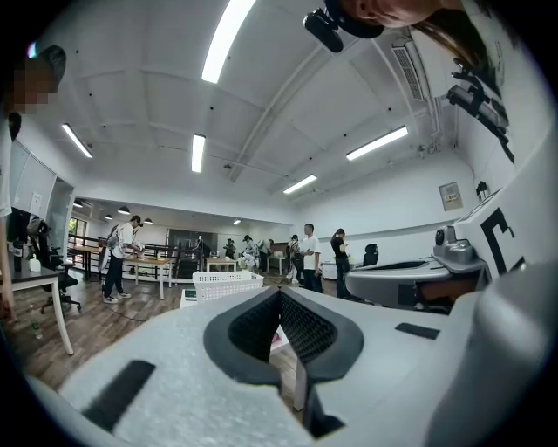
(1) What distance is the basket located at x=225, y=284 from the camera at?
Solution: 0.54m
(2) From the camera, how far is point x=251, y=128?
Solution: 2.50m
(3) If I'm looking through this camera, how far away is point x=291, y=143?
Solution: 2.84m
